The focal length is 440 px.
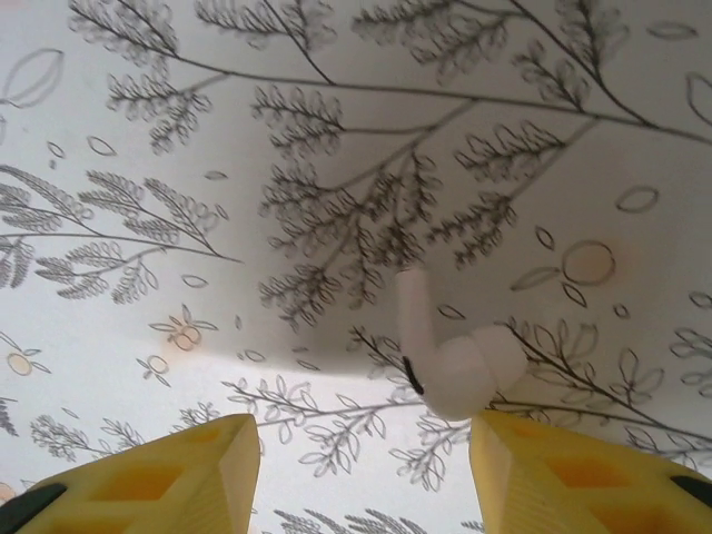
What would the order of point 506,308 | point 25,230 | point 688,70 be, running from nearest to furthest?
point 688,70, point 506,308, point 25,230

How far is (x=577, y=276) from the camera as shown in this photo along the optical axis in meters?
0.083

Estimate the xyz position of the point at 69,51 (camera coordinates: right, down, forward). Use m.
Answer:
(-0.062, -0.046, 0.092)

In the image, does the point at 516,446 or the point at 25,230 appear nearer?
the point at 516,446

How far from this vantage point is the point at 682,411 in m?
0.087

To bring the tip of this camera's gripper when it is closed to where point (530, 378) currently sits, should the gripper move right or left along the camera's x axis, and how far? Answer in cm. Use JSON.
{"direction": "right", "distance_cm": 3.5}

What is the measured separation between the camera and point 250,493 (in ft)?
0.289

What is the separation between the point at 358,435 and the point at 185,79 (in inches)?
3.59

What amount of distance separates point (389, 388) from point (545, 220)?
5.1 cm

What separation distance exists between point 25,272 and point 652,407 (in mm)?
158

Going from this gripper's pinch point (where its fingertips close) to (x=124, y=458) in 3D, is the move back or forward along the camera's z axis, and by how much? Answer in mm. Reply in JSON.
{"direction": "back", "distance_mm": 22}

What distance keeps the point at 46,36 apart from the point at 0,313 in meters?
0.082

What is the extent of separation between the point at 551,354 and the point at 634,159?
4.1cm

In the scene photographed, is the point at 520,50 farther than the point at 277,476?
No

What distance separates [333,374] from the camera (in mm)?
105

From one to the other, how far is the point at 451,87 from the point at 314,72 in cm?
2.6

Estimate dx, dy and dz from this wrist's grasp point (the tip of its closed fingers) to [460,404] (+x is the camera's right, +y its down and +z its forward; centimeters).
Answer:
(2.1, -0.6, 0.0)

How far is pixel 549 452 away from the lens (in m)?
0.071

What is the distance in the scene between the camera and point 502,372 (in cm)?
9.1

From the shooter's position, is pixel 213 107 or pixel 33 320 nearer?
pixel 213 107

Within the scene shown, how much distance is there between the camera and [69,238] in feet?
0.363

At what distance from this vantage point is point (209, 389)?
11.7 cm

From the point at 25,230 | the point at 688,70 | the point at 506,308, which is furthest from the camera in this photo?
the point at 25,230

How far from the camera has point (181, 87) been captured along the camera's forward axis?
0.089 meters

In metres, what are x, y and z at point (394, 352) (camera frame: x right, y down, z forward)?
(0.008, 0.019, 0.099)

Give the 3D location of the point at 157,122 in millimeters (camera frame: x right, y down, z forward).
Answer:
(-44, -31, 93)

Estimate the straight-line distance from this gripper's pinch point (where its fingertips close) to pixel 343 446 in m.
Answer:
0.023
